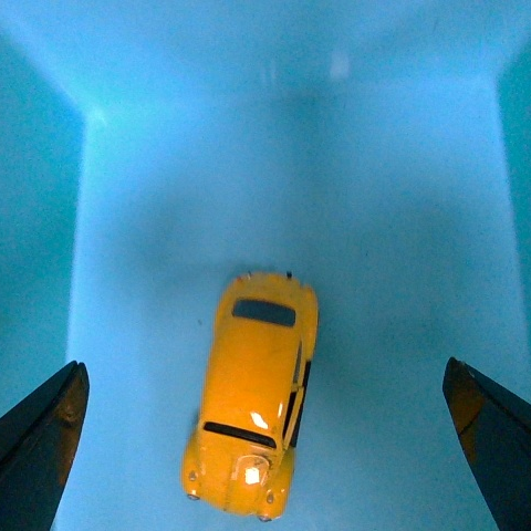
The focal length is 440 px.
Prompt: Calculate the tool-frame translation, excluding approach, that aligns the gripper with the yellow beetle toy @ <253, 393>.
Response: 0.5 centimetres right, 5.7 centimetres down

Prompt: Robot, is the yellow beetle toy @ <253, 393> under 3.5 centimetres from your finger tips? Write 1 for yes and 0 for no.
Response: 0

